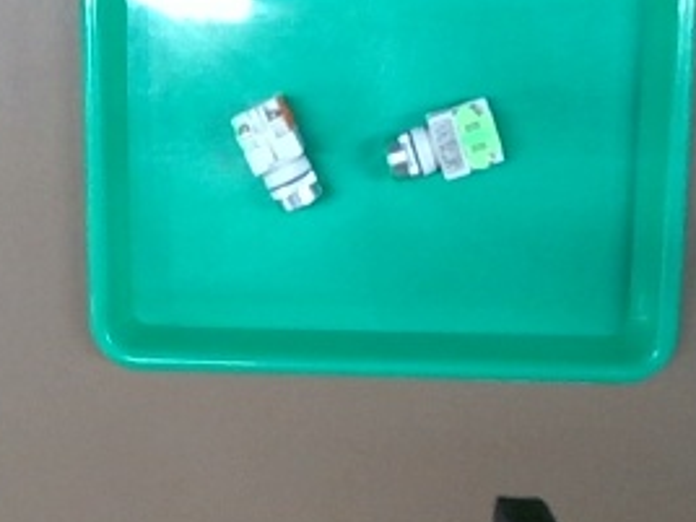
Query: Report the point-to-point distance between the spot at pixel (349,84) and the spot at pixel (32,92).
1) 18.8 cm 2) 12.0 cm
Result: 1) 18.8 cm
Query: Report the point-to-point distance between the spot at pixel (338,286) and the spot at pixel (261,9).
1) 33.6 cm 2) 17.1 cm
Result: 2) 17.1 cm
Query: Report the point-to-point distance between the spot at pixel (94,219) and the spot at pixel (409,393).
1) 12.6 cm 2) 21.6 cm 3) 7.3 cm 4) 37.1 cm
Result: 2) 21.6 cm
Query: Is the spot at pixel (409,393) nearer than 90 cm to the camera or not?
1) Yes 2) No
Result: 1) Yes
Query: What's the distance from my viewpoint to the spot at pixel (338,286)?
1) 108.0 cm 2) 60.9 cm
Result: 2) 60.9 cm
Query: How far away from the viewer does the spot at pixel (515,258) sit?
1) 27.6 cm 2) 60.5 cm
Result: 2) 60.5 cm
